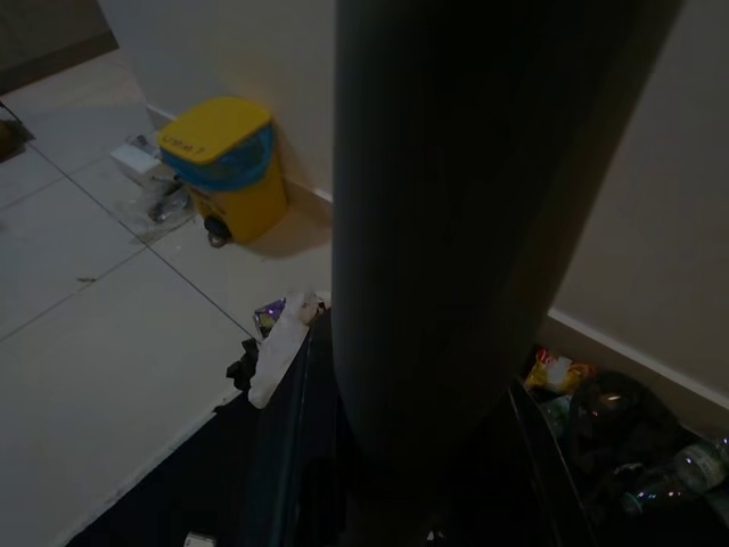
How far apart, point to point, are the point at (456,227) and the point at (703,478)?
Around 69.5 centimeters.
which one closer to camera, the point at (456,227) or the point at (201,206)?
The point at (456,227) is closest.
Determine the distance from the point at (631,474) to the point at (201,206).
About 89.3 centimeters.
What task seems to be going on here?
It looks like litter is being picked up or cleaned off the floor, though the photo doesn't show this for certain.
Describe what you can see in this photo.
A thick dark pole-like shape fills the middle of a dimly lit view of a pale tiled floor beside a wall. To its left are a yellow bin with a blue liner and some scattered litter. To its right, near the wall, are clear plastic bottles and a red and yellow wrapper.
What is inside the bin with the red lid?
The bin's lid is yellow, not red, and it is closed, so its contents can't be seen.
